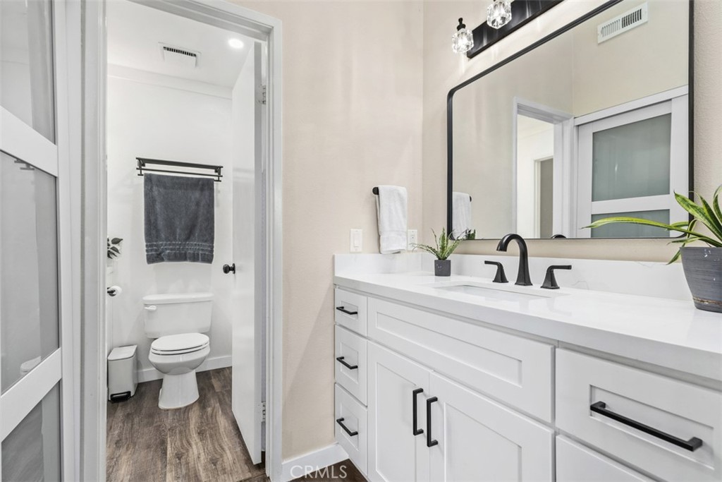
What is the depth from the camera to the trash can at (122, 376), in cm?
234.0
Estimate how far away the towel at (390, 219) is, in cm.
167.6
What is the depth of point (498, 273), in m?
1.31
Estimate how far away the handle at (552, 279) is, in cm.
112.2
